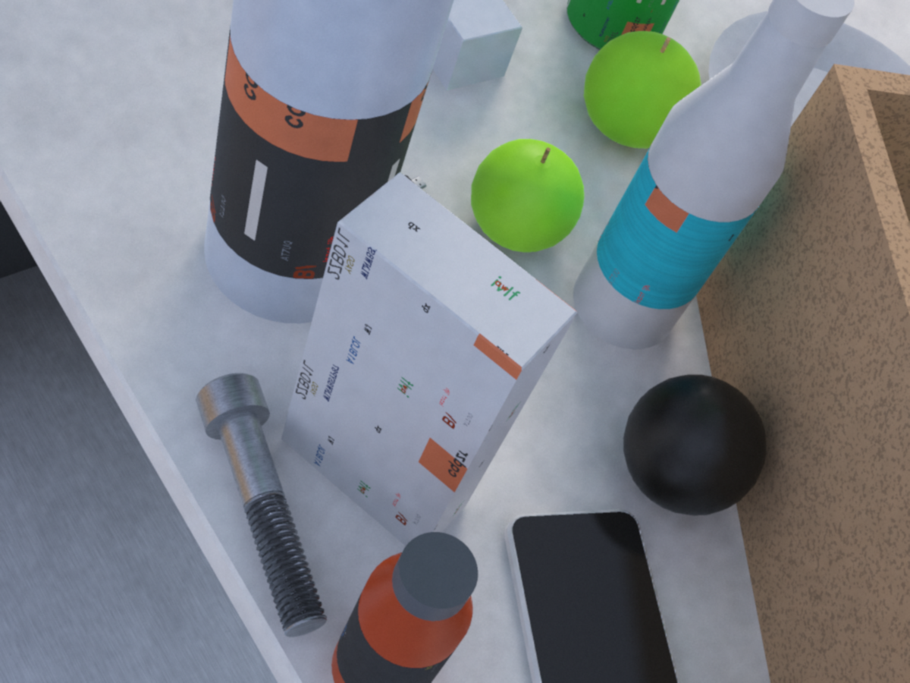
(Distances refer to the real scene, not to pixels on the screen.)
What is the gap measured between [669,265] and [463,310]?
0.651 feet

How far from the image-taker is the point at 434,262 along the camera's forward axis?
45.2 centimetres

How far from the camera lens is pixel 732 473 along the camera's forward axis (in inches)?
22.70

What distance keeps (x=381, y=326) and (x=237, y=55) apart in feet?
0.43

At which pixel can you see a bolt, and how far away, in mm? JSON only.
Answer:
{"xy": [262, 496], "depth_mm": 549}

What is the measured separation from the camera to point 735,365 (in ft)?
2.13

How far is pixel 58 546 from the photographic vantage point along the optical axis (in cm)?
131.7

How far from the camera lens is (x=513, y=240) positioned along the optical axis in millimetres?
663

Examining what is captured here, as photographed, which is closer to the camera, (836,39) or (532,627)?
(532,627)

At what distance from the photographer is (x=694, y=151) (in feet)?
1.83

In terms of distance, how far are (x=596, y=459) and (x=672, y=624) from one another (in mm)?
91

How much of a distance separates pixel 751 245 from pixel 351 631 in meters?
0.30

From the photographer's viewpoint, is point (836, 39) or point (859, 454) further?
point (836, 39)

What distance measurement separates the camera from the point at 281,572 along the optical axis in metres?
0.53

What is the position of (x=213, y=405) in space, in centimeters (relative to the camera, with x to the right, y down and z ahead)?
(-11.1, 3.0, 56.5)

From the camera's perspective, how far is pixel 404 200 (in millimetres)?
465

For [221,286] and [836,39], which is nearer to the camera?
[221,286]

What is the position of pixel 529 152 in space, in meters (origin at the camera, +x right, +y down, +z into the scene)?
(0.040, -0.101, 0.657)
